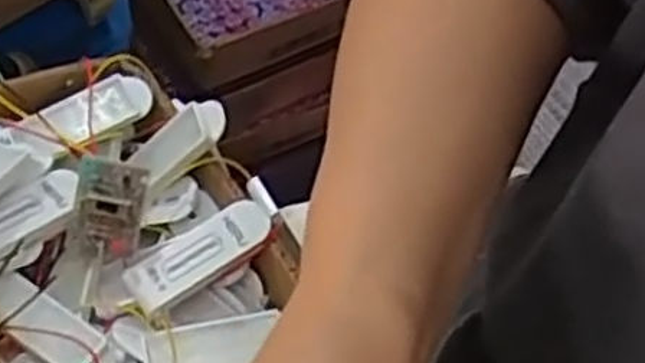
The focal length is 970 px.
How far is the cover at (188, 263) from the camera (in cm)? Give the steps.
Edges: (132, 297), (271, 215)
True size ≈ 6.0 cm
Size in pixels = √((271 - 132)² + (297 - 215)²) = 161 px
Distance from the camera = focal length × true size / size in pixels = 970 × 6.0 / 161 = 36.1 cm
